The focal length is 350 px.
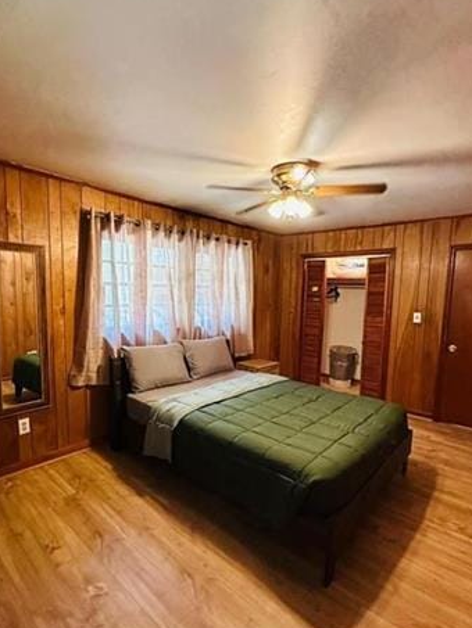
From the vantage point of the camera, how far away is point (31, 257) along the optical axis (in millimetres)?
2612

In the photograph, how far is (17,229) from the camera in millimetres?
2524

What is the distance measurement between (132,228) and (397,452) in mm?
2876

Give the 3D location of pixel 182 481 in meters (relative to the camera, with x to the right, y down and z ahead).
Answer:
(-0.42, 1.31, 2.60)

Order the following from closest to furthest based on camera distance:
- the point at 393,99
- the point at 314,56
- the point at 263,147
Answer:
1. the point at 314,56
2. the point at 393,99
3. the point at 263,147

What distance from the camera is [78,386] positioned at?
291cm

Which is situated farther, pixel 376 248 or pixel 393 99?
pixel 376 248

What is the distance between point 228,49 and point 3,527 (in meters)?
2.76

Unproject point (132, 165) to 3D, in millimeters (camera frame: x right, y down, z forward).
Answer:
(-748, -1051, 2483)

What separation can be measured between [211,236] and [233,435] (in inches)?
98.2

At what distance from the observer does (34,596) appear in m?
1.54

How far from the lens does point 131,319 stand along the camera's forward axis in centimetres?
324

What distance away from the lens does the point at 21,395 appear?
2.59 m

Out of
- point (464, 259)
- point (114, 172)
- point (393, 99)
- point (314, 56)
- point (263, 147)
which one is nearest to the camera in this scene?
point (314, 56)

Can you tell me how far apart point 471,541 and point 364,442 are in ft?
2.85

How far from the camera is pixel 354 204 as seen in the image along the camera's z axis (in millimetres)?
3442

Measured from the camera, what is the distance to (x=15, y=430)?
256 cm

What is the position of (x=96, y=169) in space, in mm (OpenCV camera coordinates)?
(-1052, -1070, 2580)

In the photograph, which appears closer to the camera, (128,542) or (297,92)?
(297,92)

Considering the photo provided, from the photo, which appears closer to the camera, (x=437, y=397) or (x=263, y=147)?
(x=263, y=147)

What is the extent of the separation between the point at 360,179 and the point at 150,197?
5.98 ft

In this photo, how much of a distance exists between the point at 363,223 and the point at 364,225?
0.09 m

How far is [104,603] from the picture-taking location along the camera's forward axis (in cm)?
153
